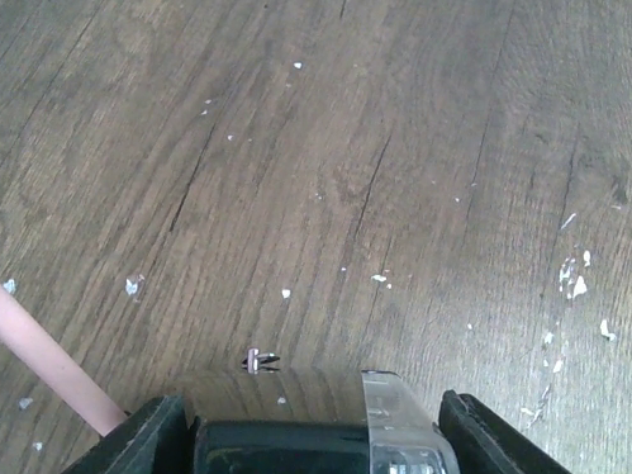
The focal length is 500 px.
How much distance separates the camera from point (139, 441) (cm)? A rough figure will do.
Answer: In camera coordinates, point (139, 441) has a depth of 7cm.
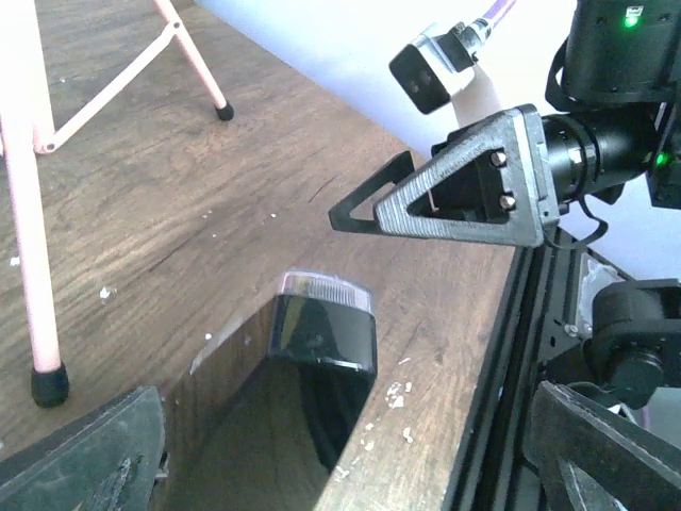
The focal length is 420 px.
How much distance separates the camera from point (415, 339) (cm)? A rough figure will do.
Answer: In camera coordinates, point (415, 339) has a depth of 41cm.
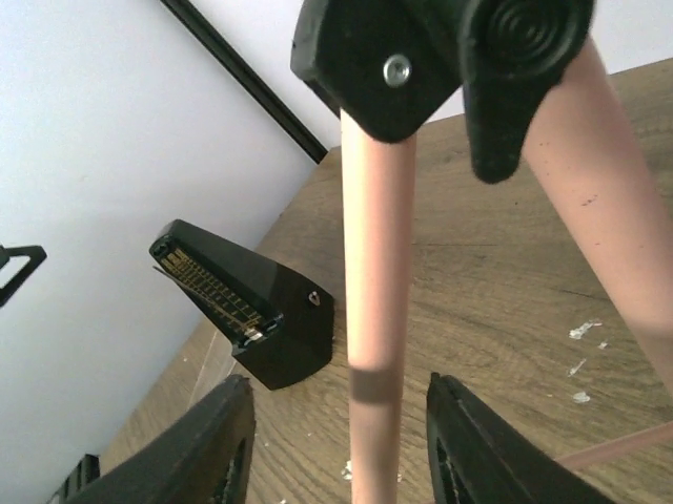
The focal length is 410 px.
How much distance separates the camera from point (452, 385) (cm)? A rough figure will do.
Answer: In camera coordinates, point (452, 385) has a depth of 8cm.
